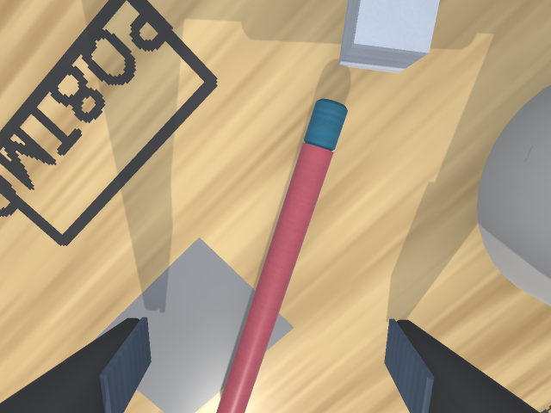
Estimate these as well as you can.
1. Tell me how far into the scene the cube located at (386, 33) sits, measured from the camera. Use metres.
The distance between the lens and the cube located at (386, 33) is 0.074 m.
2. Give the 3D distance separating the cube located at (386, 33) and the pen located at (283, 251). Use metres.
As the crow flies, the cube located at (386, 33) to the pen located at (283, 251) is 0.067 m.
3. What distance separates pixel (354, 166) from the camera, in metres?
Measured from the camera, pixel (354, 166) is 0.100 m away.
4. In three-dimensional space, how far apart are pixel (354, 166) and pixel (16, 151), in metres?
The segment joining pixel (354, 166) and pixel (16, 151) has a length of 0.115 m.
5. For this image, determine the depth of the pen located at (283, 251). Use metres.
The camera is separated from the pen located at (283, 251) by 0.095 m.
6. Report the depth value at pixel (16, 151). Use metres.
From the lens, pixel (16, 151) is about 0.099 m away.
